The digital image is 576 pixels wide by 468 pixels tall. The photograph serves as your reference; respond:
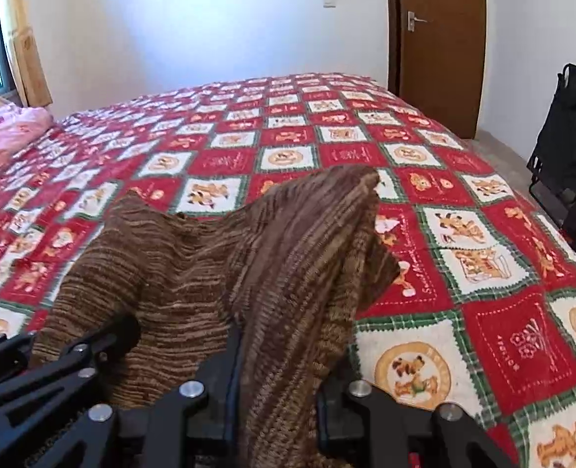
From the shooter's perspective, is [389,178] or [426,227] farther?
[389,178]

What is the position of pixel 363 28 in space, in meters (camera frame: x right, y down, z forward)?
(0.562, -1.494, 1.808)

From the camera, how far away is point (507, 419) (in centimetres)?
12.6

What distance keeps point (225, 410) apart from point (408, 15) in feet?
8.00

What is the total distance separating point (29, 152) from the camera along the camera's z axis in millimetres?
802

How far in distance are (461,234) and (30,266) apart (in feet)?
1.67

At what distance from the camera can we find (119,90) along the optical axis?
1.87m

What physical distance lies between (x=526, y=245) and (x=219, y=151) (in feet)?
1.52

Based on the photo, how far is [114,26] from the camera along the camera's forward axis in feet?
5.09

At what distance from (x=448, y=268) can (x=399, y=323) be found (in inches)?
3.22

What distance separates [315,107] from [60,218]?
0.57m

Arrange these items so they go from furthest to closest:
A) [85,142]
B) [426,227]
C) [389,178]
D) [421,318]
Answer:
1. [85,142]
2. [389,178]
3. [426,227]
4. [421,318]

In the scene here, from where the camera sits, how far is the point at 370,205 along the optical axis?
0.404 feet

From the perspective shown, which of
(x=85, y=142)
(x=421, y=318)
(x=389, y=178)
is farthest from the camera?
(x=85, y=142)

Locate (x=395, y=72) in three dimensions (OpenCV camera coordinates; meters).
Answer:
(0.820, -1.227, 1.979)

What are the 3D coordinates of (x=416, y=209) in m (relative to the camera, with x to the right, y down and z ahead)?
(0.146, -0.029, 0.325)

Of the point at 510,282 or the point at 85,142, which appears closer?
the point at 510,282

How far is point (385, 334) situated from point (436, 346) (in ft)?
0.13

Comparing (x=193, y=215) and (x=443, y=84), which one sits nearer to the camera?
(x=193, y=215)

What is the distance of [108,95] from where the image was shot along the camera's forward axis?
1.87 metres

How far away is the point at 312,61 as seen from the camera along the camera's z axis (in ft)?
6.39

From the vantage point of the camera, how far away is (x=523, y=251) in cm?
25.0

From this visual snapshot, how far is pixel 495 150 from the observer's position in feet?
6.79
